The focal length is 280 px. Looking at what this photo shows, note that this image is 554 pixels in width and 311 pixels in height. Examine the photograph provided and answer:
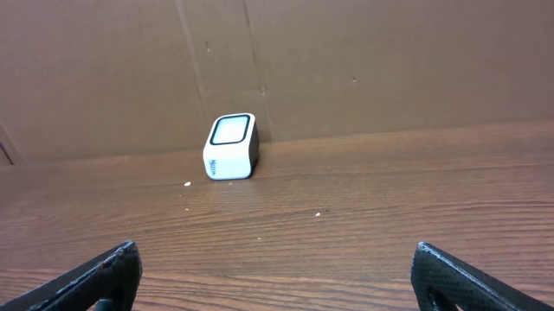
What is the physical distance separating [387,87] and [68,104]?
78.3 cm

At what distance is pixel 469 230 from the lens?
1.049 ft

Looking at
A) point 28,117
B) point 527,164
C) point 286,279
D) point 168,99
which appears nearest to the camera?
point 286,279

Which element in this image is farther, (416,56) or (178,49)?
(178,49)

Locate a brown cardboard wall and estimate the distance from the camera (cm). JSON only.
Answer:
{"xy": [346, 60], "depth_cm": 55.2}

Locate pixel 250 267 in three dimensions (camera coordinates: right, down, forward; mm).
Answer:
(-28, 133, 329)

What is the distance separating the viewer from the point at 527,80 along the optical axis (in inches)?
20.00

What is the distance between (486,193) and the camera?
1.208ft

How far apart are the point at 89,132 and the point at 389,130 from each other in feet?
2.51

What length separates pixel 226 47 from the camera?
1.920 ft

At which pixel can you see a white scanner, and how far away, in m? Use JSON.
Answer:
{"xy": [231, 147], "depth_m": 0.509}

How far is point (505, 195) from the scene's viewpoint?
1.181 ft

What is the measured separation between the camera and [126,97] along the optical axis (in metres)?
0.68

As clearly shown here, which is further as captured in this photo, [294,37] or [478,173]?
[294,37]

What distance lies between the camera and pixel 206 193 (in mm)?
501

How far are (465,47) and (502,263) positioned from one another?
398 mm

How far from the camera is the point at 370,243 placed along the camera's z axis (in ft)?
1.08

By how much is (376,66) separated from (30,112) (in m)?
0.90

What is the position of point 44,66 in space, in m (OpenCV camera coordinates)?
(-0.573, -0.221, 0.693)
